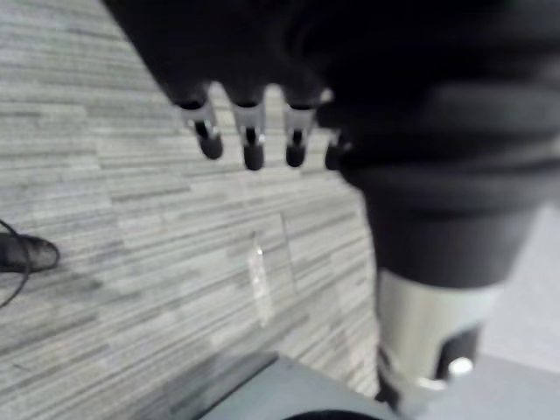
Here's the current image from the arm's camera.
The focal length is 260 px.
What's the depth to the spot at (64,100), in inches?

20.0 inches.

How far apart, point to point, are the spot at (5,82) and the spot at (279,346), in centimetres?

88.8 centimetres.

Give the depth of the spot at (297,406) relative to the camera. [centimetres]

62.3 centimetres.

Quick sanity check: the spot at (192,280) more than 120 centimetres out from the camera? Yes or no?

No.

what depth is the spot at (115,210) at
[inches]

21.9 inches.

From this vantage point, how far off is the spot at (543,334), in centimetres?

121.6 centimetres.

